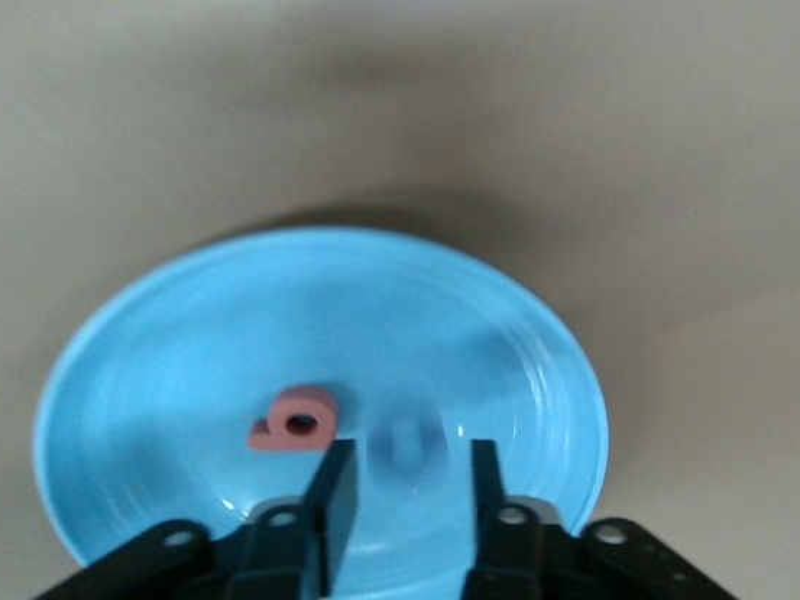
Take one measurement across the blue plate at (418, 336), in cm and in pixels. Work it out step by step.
True span ≈ 18.5 cm
Edges: (53, 374), (607, 446)
Span in pixels = √((607 − 53)² + (446 − 374)²) = 559 px
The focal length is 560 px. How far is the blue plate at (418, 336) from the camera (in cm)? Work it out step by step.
Distance from the camera = focal length × true span / span in pixels = 560 × 18.5 / 559 = 18.5 cm
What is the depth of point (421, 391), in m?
0.210
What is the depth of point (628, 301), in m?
0.212
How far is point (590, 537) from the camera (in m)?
0.108
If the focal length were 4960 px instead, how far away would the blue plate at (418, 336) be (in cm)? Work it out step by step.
Distance from the camera = focal length × true span / span in pixels = 4960 × 18.5 / 559 = 164.2 cm
